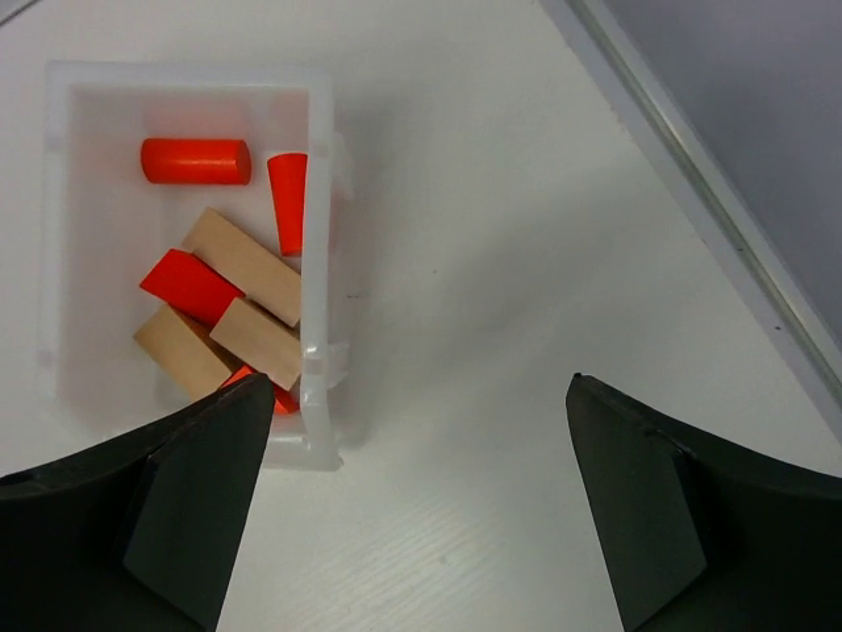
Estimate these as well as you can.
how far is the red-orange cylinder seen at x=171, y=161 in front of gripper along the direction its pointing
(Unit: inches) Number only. 6.2
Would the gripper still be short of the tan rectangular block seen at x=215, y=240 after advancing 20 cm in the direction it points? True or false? false
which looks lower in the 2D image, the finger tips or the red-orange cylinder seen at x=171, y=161 the finger tips
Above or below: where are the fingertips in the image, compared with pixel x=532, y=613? above
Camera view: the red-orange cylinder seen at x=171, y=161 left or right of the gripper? left
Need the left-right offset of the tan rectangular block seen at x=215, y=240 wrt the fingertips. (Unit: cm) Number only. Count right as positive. -10.9
